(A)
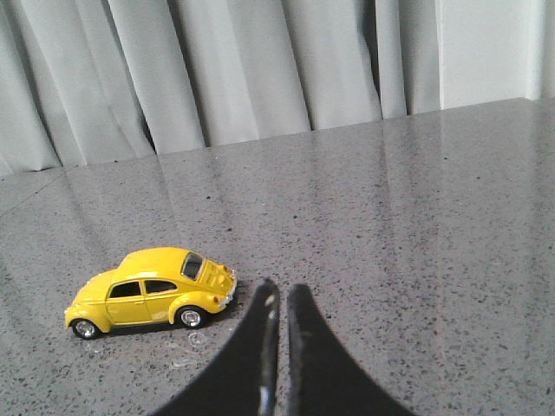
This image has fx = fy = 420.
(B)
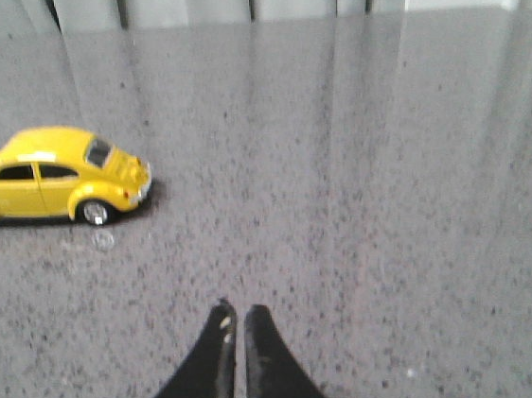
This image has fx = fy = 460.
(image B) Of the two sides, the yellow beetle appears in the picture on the left.
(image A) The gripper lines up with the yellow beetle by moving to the left.
